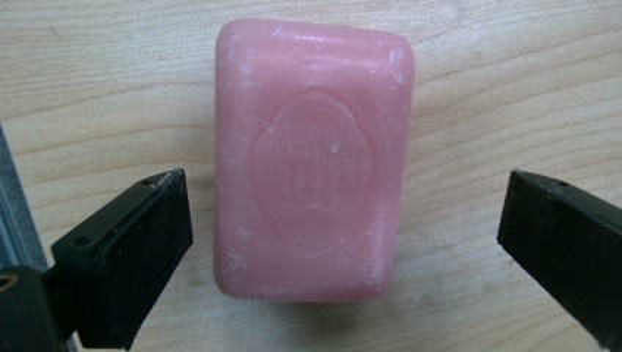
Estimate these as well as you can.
Prompt: Of the spot at (99, 172) and the spot at (301, 269), which sits deeper in the scene?
Response: the spot at (99, 172)

Prompt: So how far away from us is the spot at (182, 65) in this picture? A rough figure will do. Don't use digits.
Response: ten centimetres

Prompt: From the camera, how far is the spot at (40, 204)? A rough figure will do. Don't use digits.
Response: eleven centimetres

Prompt: distance from camera to the spot at (251, 313)? A rough figure will do. Don't use digits.
Response: twelve centimetres

Prompt: Tell me how far into the scene the spot at (291, 319) sits, measured from the camera. A rough figure will do. Don't use digits.
Response: twelve centimetres

